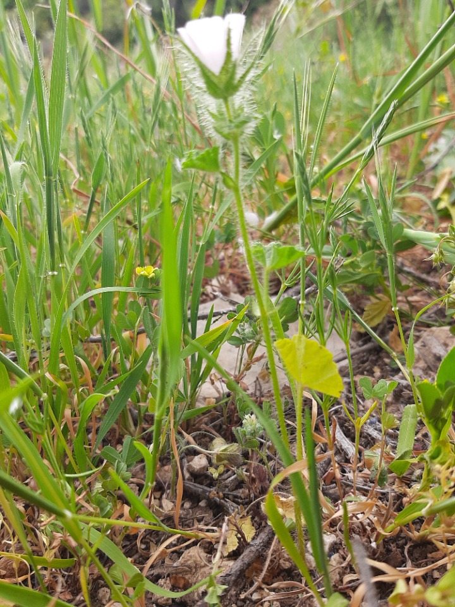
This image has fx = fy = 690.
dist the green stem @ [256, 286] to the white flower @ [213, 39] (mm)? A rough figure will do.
about 73 mm
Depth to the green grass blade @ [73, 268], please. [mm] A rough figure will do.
about 283 mm
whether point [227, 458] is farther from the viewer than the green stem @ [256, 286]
yes
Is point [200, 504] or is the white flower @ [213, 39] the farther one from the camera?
point [200, 504]
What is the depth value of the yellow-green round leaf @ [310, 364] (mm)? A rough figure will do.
about 216 mm
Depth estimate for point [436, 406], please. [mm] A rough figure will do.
about 232 mm
